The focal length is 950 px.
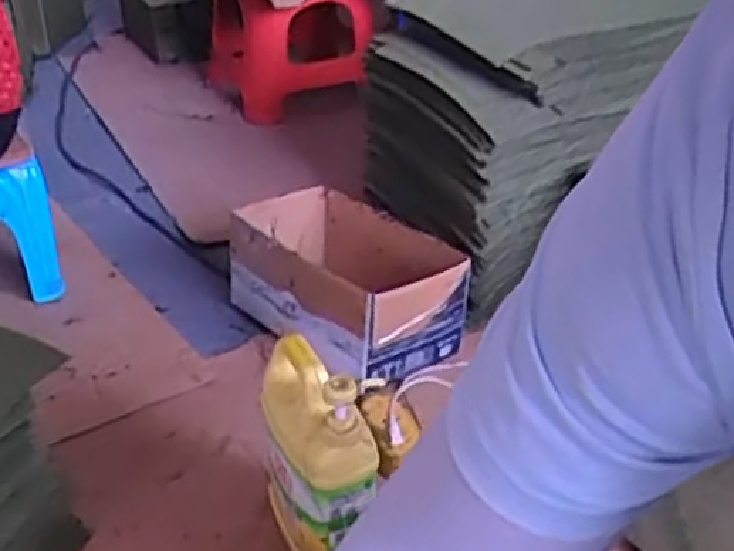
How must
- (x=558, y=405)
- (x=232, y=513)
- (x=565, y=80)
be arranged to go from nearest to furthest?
1. (x=558, y=405)
2. (x=232, y=513)
3. (x=565, y=80)

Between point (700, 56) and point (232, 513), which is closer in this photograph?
point (700, 56)

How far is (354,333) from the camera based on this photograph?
3.636ft

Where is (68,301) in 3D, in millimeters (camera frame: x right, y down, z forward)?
(-418, 37, 1331)

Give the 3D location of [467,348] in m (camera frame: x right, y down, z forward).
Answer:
(0.130, 0.094, 1.235)

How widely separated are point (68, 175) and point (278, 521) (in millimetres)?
942

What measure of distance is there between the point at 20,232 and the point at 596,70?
0.787 m

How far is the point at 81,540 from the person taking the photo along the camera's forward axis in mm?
977

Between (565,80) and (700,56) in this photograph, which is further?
(565,80)

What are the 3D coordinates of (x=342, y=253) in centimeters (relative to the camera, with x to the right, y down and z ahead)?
(-3.3, -3.0, 131.9)

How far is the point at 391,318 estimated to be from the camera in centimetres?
111.8

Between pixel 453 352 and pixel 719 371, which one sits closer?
pixel 719 371

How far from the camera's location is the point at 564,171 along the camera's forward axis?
1.230 metres

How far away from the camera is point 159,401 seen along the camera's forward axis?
1153 mm

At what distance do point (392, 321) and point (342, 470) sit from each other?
325 millimetres

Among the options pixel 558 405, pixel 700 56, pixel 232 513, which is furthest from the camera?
pixel 232 513

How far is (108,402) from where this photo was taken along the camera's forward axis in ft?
3.784

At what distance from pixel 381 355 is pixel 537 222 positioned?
28.4 centimetres

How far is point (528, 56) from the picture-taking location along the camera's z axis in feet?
3.799

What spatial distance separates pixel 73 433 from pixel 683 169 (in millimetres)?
957

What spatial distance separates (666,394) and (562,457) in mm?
46

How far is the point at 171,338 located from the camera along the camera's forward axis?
4.160 feet

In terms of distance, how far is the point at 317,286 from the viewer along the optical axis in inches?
44.32
